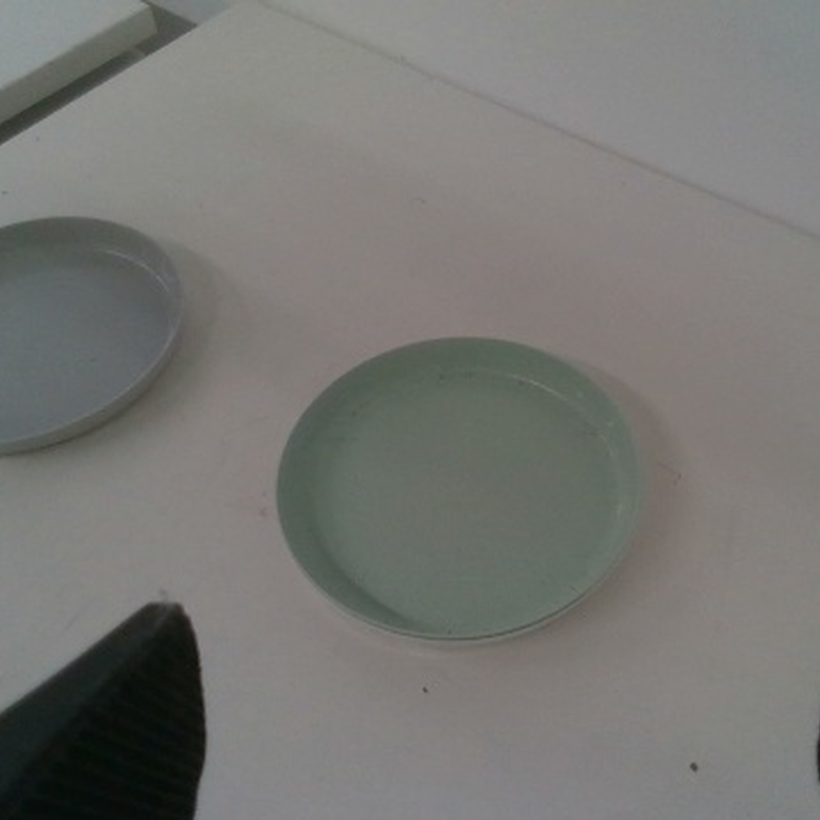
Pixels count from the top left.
Input: How far does the TCP still need to travel forward to reach the level of the pale mint green bowl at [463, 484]? Tell me briefly.
Output: Close to 395 millimetres.
Input: How far should the hand move laterally to line up with the pale mint green bowl? Tell me briefly.
Output: Maybe 6 millimetres to the left.
